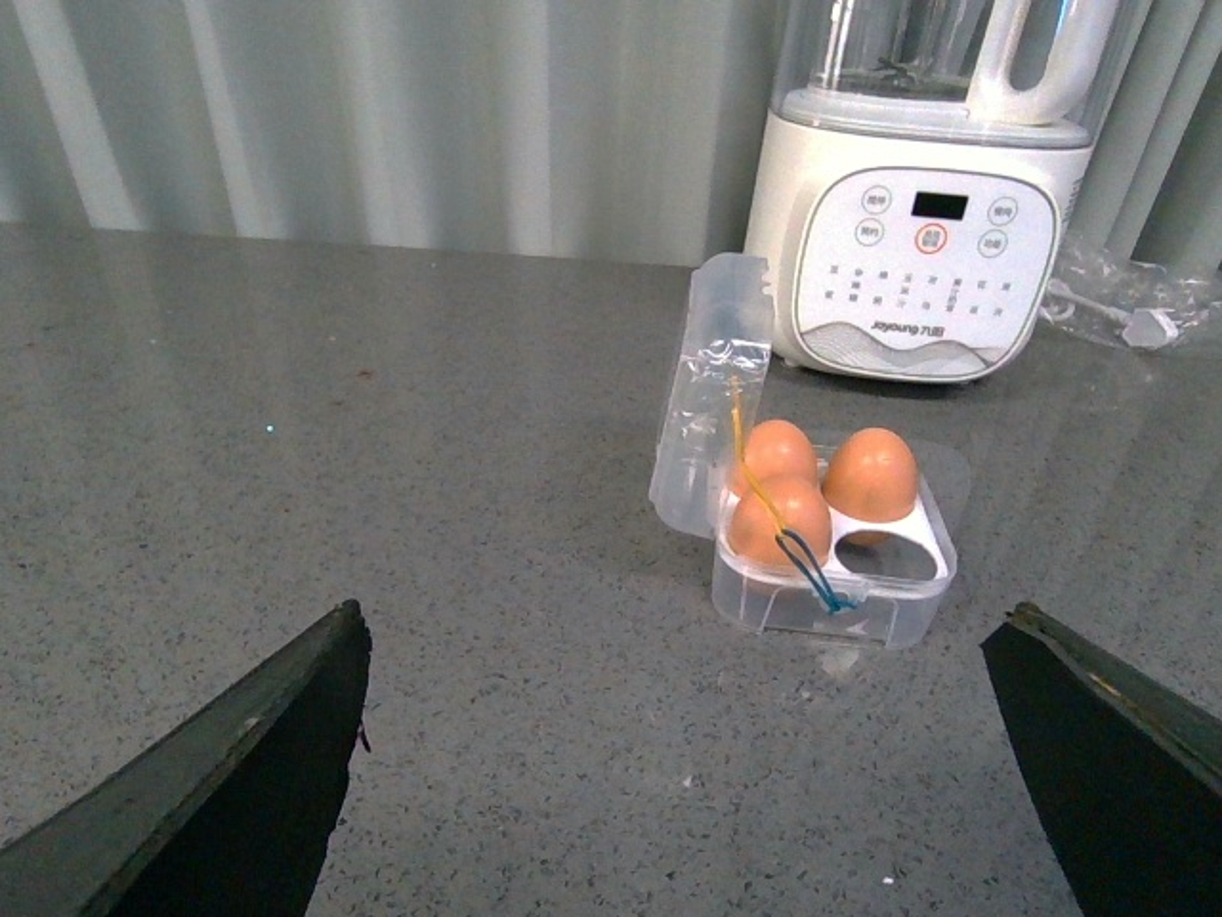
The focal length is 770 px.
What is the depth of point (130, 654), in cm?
29.8
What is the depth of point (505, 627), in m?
0.321
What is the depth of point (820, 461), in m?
0.379
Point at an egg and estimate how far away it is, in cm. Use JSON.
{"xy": [871, 478], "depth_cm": 34.0}
